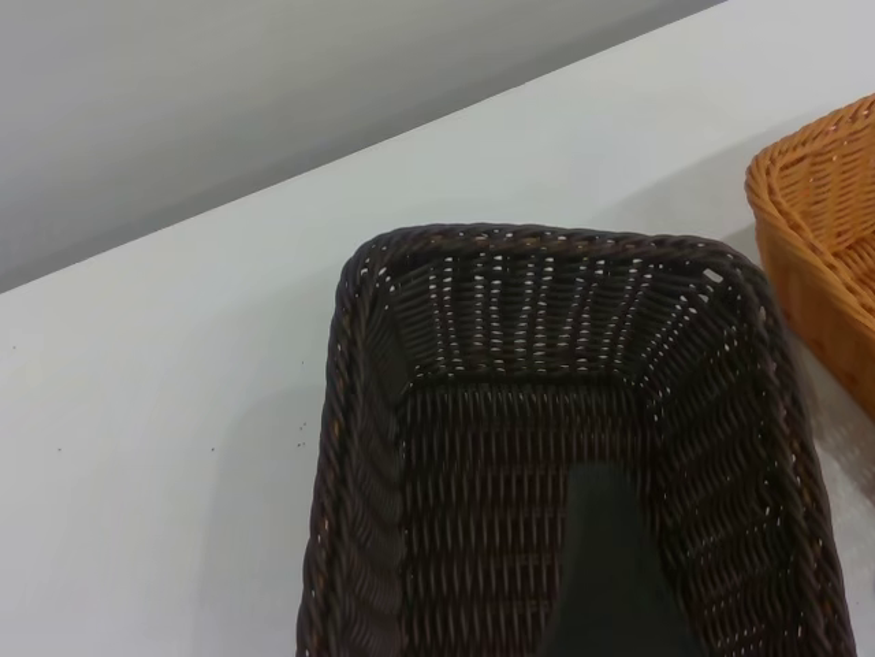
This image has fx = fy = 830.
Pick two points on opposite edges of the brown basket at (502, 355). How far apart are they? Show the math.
Actual span: about 20.4 cm
Edge pixels: (321, 441), (811, 441)
Span in pixels = 811 - 321 = 490 px
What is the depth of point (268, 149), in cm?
62.2
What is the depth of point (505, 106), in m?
0.613
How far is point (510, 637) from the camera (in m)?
0.394
